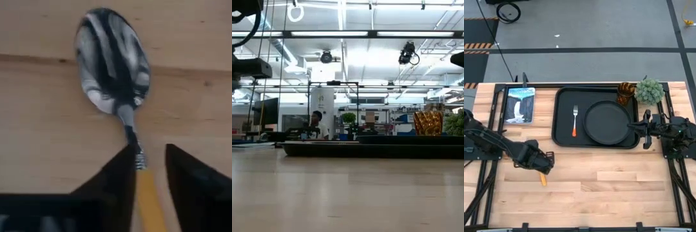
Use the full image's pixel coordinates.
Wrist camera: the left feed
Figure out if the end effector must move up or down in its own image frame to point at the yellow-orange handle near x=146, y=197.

Down, in the image.

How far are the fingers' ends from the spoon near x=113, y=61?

roughly 2.4 inches

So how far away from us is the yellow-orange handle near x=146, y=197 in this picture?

I'd estimate 6.5 inches.

